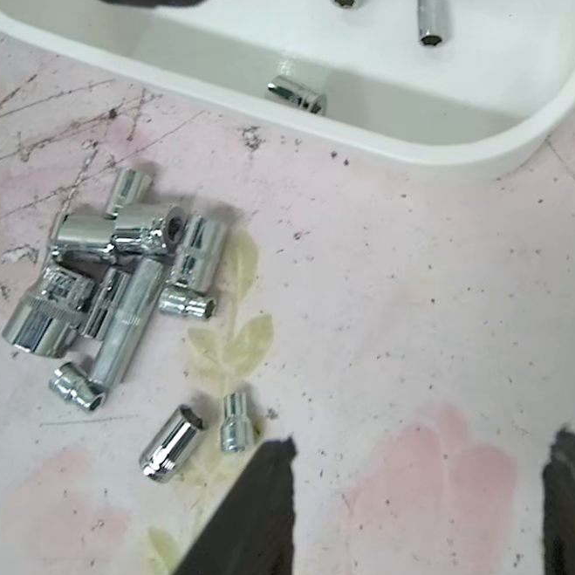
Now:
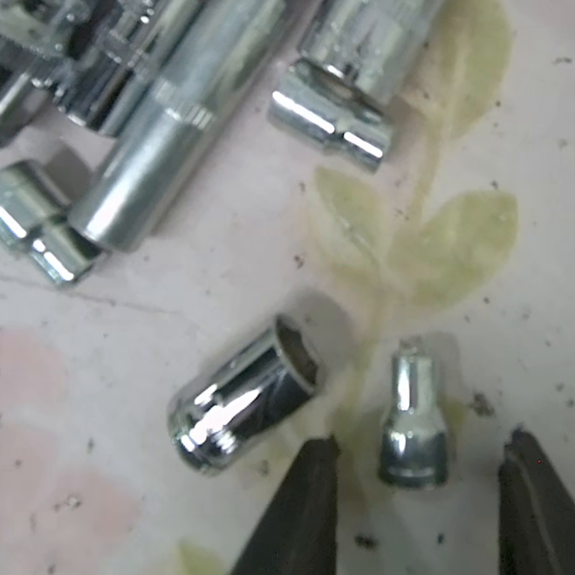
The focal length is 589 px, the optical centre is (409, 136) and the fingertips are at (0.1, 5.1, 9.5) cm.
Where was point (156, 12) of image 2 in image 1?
[115, 284]
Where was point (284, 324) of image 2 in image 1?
[184, 407]
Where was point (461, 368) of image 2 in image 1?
[259, 399]
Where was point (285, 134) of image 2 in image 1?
[173, 319]
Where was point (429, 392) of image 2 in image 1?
[242, 410]
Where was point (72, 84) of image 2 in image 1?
[86, 323]
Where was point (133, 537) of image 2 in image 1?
[128, 533]
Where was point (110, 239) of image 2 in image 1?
[103, 382]
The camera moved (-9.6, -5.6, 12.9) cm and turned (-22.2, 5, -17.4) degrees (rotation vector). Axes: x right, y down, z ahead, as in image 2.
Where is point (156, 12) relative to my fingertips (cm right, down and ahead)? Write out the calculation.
In image 1: (115, 284)
Lens distortion: small
Corrected for the turn = (115, 284) rotated by (22.2, -5, 17.4) degrees = (48, -52)
Parallax in x = 48 - 156 = -108 px
Pixels from centre = 48 - 409 = -361 px
Depth = (focal length × move right - pixels from centre × move ahead) / parallax = (589 × (-9.6) - (-361) × 12.9) / (-108) = (-5654.4 - (-4656.9)) / (-108) = -997.5 / (-108) = 9.2 cm
Right of the camera = (x - centre x) × depth / focal length = (156 - 409) × 9.2 / 589 = -4.0 cm
Down from the camera = (y - centre y) × depth / focal length = (12 - 136) × 9.2 / 589 = -1.9 cm
From the fingertips = (right, down, depth) - fingertips = (-4.0, -1.9, 9.2) - (0.1, 5.1, 9.5) = (-4.1, -7.0, -0.3) cm
If I closed now, would that point be between the fingertips? no
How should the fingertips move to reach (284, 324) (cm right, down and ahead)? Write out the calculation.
In image 1: (184, 407)
Lens distortion: small, but non-square pixels can throw off triangulation
Estimated depth ≈ 9.9 cm
Right of the camera ≈ -2.1 cm
Down from the camera ≈ 3.0 cm
From the fingertips = (right, down, depth) - fingertips = (-2.1, 3.0, 9.9) - (0.1, 5.1, 9.5) = (-2.2, -2.1, 0.4) cm
If I closed now, would that point be between the fingertips? maybe
